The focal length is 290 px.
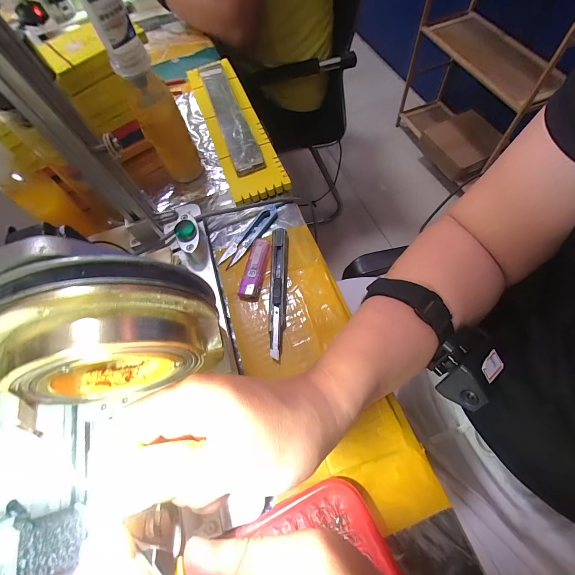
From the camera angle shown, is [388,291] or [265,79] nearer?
[388,291]

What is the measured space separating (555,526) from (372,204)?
1210mm

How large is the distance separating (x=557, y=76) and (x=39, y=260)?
1293 mm

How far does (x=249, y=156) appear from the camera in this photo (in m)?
0.419

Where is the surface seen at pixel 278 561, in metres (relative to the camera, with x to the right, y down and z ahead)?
(-0.004, 0.116, 0.123)

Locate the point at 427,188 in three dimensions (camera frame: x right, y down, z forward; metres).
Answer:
(0.655, -0.464, 1.360)

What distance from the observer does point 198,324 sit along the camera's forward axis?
18.1 cm

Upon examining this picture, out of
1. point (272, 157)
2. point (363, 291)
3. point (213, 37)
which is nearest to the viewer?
point (272, 157)

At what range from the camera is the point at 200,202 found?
421mm

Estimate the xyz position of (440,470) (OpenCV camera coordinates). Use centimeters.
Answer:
(19.7, 23.6, 37.6)

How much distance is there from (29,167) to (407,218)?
138.9 cm

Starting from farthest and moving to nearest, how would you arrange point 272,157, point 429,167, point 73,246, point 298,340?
1. point 429,167
2. point 272,157
3. point 298,340
4. point 73,246

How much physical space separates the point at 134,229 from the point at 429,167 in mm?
1363

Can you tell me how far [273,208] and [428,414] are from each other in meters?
0.334

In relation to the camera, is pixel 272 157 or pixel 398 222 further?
pixel 398 222

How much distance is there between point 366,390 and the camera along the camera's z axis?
18.4cm

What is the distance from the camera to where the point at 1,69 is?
0.193 meters

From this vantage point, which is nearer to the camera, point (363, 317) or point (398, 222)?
point (363, 317)

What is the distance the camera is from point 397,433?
0.850 feet

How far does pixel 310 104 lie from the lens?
0.868 meters

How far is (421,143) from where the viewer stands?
1.325 m

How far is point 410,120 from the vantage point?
1.528 metres

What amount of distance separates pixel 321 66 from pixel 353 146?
874 mm
